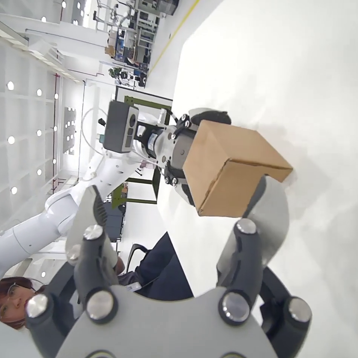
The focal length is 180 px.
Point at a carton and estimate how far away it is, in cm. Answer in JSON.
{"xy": [233, 172], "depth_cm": 17.4}
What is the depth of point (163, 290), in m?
0.663
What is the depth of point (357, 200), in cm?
12.3
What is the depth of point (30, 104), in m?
5.351
